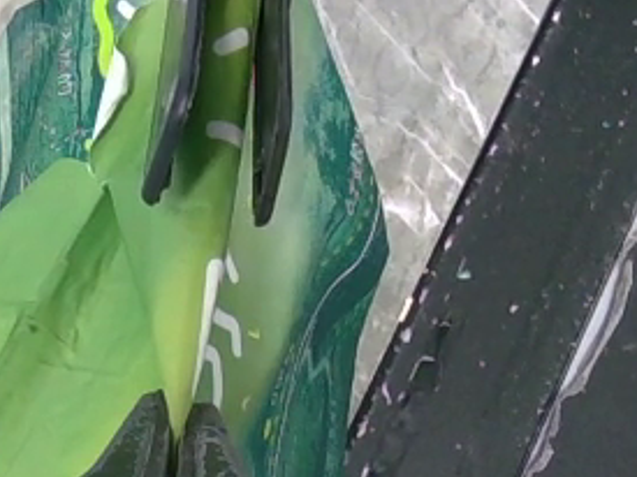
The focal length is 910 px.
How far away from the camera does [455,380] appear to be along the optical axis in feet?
1.109

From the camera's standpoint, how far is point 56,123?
0.219m

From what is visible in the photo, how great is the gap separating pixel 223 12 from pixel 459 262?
0.720 feet

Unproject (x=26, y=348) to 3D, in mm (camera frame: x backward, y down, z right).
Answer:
(-168, 21, -56)

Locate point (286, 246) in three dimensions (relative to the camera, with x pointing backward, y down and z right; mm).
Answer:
(-185, 2, -7)

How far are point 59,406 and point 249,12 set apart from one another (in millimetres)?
79

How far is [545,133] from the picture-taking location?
36.5 cm

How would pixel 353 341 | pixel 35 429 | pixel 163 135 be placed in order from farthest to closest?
pixel 353 341 > pixel 35 429 > pixel 163 135

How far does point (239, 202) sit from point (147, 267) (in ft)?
0.094

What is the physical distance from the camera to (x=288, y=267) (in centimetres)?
18.6

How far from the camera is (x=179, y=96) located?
0.427 ft

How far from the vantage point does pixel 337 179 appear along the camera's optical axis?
0.210 m

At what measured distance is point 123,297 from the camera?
16.8 cm

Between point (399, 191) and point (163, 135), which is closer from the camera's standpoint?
point (163, 135)

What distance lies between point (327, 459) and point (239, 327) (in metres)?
0.087

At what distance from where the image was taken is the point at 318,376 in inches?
9.06

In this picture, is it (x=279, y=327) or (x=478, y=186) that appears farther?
(x=478, y=186)

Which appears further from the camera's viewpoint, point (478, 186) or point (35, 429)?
point (478, 186)

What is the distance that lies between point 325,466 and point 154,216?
119mm

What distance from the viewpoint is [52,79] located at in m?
0.226

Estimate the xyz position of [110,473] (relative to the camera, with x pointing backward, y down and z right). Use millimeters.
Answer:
(-103, 28, -25)

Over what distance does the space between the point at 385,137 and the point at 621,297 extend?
107 millimetres

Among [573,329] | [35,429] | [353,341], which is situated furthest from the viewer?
[573,329]
